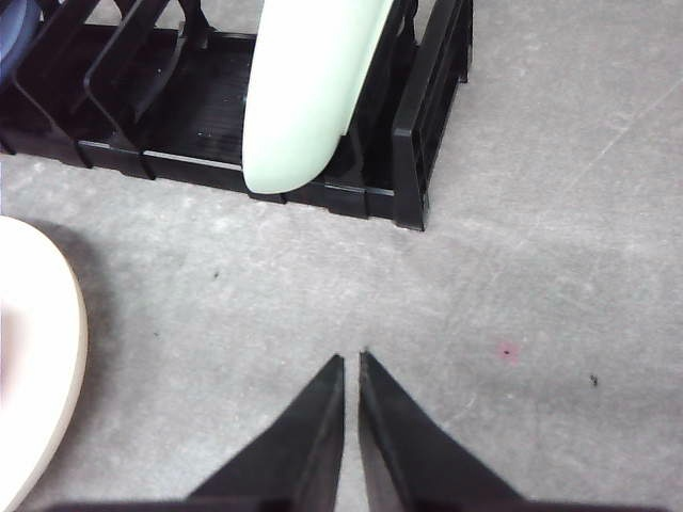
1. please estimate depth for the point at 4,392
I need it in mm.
The camera is 260mm from the point at 4,392.
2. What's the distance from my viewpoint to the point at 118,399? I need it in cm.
Depth: 24.8cm.
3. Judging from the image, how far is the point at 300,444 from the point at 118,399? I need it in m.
I'd say 0.204m.
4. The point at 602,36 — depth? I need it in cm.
About 29.3cm from the camera.
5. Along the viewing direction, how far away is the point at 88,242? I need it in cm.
That's 29.7cm.
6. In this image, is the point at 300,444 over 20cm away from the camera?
no
